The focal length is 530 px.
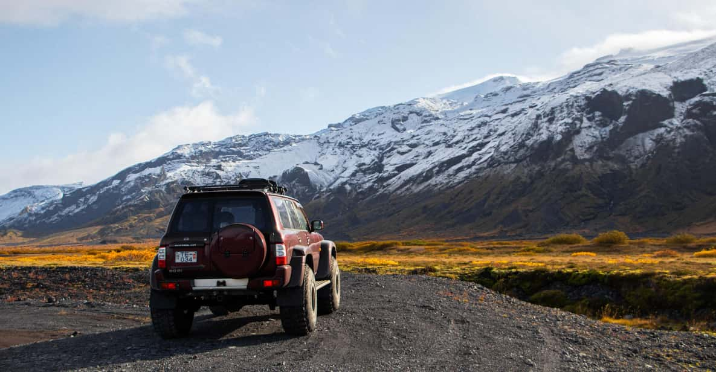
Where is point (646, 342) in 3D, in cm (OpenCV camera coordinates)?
(631, 341, 1162)

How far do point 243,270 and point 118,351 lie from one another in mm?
2826

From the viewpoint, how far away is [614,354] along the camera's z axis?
10.3 metres

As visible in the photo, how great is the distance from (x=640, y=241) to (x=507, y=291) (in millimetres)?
57529

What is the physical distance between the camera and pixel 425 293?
727 inches

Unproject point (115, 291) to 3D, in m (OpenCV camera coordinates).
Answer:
(-10.18, 4.46, 22.36)

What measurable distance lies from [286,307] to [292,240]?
142 centimetres

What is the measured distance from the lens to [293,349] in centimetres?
1016

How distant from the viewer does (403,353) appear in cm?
991

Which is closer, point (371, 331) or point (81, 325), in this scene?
point (371, 331)

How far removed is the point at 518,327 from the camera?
41.3 ft

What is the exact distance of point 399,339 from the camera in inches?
439

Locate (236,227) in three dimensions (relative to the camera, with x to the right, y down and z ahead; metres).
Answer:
(-2.40, 0.82, 10.53)

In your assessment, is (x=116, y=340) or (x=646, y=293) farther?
(x=646, y=293)

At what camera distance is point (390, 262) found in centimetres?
4438

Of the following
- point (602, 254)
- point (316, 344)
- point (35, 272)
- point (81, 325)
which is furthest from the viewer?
point (602, 254)

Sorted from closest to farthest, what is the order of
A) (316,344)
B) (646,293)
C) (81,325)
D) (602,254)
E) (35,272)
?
(316,344) → (81,325) → (646,293) → (35,272) → (602,254)

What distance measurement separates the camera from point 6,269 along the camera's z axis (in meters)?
38.8

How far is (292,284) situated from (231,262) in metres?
1.33

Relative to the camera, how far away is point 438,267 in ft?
122

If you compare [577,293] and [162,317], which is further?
[577,293]

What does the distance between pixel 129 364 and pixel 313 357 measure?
3.17m

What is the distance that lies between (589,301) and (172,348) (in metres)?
18.4
